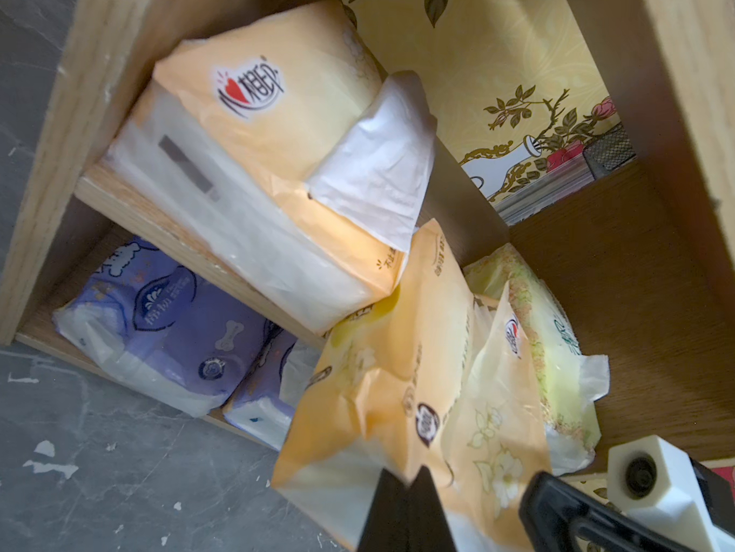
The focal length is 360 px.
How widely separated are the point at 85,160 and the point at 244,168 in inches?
1.82

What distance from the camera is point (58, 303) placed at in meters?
0.226

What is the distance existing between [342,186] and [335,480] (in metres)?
0.086

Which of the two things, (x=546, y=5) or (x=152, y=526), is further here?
(x=546, y=5)

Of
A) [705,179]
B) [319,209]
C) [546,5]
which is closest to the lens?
[705,179]

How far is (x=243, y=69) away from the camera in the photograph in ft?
0.388

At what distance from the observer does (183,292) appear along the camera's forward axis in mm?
230

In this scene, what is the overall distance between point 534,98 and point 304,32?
562 millimetres

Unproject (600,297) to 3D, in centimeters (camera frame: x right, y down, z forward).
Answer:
(19.7, 1.7, 28.8)

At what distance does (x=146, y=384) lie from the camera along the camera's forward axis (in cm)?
21.4

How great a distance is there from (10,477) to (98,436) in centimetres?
3.9

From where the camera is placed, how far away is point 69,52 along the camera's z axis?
0.305 ft

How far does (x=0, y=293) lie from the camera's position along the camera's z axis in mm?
183

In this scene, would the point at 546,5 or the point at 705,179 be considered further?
the point at 546,5

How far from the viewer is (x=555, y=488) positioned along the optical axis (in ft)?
0.326

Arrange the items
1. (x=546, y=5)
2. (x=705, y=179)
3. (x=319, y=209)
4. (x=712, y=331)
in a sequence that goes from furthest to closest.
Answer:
(x=546, y=5) > (x=712, y=331) > (x=319, y=209) > (x=705, y=179)

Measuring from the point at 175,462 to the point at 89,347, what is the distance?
100mm

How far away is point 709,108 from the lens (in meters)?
0.072

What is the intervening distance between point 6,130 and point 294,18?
0.249 m

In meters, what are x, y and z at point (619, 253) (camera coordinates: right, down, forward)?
(0.219, -0.018, 0.296)

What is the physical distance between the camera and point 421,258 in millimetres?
139

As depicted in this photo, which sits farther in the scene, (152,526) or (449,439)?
(152,526)

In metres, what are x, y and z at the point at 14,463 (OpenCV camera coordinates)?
(-0.188, 0.095, 0.212)
